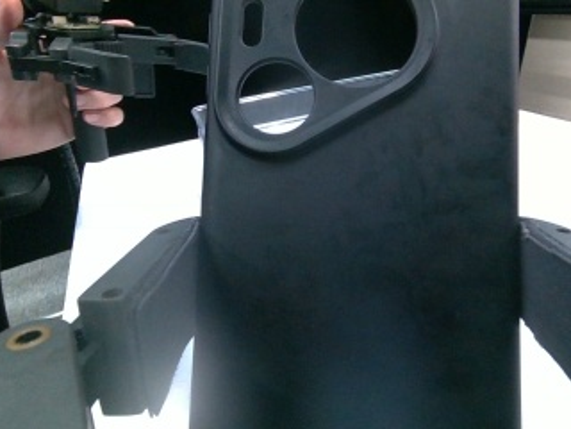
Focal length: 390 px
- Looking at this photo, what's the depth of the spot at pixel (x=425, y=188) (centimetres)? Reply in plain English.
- The spot at pixel (x=425, y=188) is at a depth of 8.3 cm.
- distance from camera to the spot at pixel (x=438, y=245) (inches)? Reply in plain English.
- The depth of the spot at pixel (x=438, y=245) is 3.3 in.
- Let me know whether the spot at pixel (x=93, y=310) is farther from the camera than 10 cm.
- No
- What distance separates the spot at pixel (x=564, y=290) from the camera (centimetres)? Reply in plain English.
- The spot at pixel (x=564, y=290) is at a depth of 6.9 cm.
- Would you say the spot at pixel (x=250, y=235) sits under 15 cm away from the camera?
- Yes
